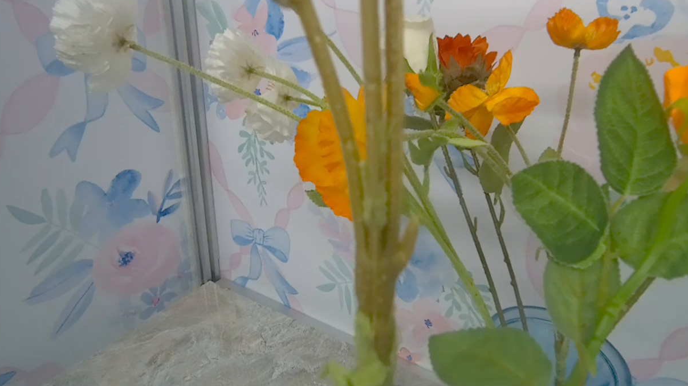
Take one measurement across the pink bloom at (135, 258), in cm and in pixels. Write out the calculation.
Real span: about 11.1 cm
Opposite edges: (123, 229), (148, 287)
Span in pixels = sqrt((148 - 123)^2 + (287 - 229)^2) = 63 px
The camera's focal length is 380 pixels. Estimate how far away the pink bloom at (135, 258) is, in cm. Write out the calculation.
Depth = focal length * real span / span in pixels = 380 * 11.1 / 63 = 67.0 cm
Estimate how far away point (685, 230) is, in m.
0.152
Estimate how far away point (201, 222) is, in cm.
71.8
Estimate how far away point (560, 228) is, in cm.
14.8
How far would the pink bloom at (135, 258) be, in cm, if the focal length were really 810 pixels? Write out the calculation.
Depth = focal length * real span / span in pixels = 810 * 11.1 / 63 = 142.7 cm
